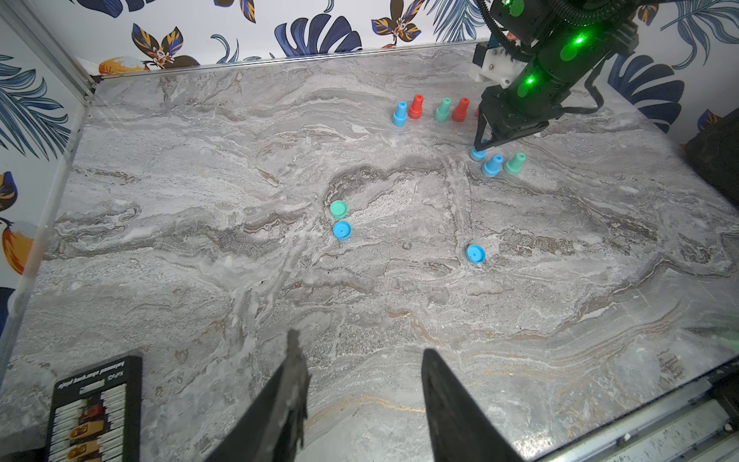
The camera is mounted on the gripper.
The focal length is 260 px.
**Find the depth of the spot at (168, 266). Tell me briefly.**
Roughly 13.3 inches from the viewpoint.

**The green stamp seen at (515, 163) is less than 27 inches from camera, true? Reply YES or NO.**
YES.

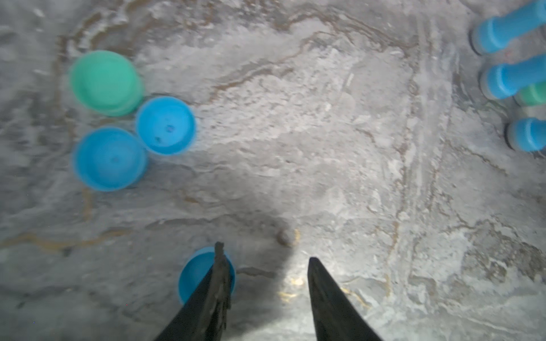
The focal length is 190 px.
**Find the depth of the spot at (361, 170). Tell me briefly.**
Roughly 4.9 inches from the viewpoint.

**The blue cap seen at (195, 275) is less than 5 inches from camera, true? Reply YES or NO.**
YES.

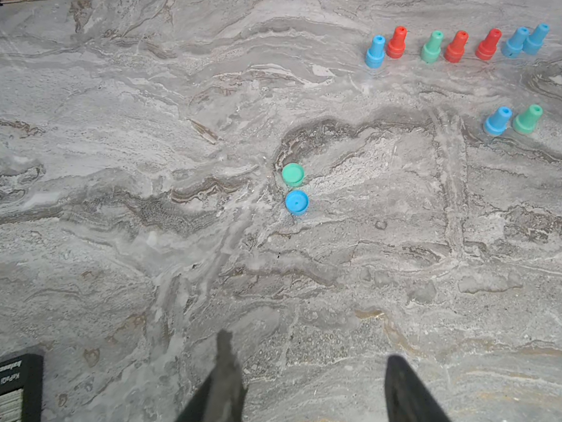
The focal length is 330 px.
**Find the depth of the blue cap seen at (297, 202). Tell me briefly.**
Roughly 14.7 inches from the viewpoint.

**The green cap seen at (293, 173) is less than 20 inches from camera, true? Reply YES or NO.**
YES.

